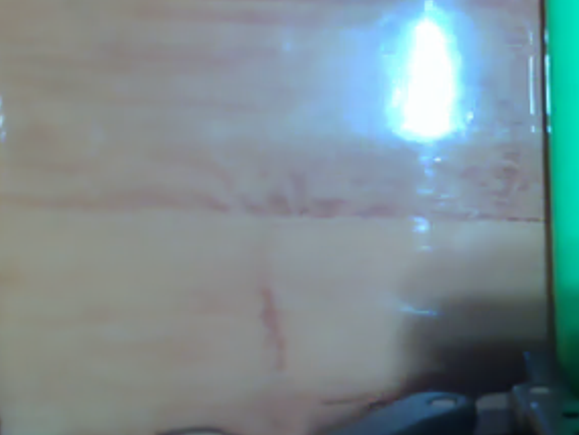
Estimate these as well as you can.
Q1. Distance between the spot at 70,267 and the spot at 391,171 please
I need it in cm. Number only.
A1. 8.0

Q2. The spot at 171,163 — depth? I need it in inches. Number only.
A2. 9.1

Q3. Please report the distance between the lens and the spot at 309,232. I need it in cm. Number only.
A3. 22.6

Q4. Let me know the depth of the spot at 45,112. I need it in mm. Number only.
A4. 234

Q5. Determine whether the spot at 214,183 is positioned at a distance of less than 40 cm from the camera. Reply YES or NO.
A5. YES

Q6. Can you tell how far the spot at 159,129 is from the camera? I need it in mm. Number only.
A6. 231

